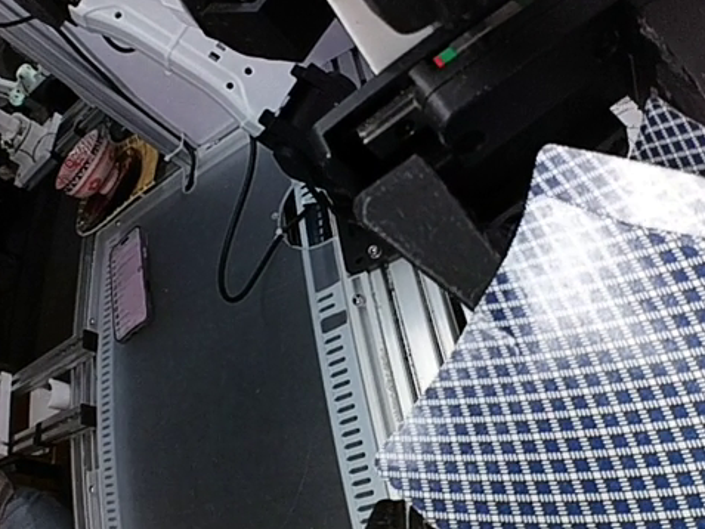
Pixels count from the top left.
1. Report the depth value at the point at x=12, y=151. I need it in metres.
1.012 m
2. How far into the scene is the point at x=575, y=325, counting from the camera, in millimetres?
76 mm
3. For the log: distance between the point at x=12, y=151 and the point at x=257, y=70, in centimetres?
99.8 cm
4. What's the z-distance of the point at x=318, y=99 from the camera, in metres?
0.386 m
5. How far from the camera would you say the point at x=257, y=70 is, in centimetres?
36.6 cm
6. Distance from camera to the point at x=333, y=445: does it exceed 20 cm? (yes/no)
yes
